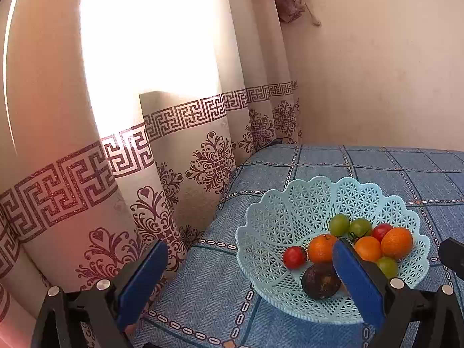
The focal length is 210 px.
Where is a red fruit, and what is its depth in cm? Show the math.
Position in the image: (294, 256)
Endpoints: (282, 257), (306, 257)
Size in pixels = 306 - 282 = 24 px
True size ≈ 2.6 cm
Distance from the camera = focal length * true size / size in pixels = 210 * 2.6 / 24 = 22.8 cm
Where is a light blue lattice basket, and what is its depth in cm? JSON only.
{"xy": [287, 218], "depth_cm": 27.3}
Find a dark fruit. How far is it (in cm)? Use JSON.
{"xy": [320, 282], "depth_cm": 17.4}
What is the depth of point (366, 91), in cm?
90.9
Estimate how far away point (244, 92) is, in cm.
49.8
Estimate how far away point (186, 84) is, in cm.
34.9
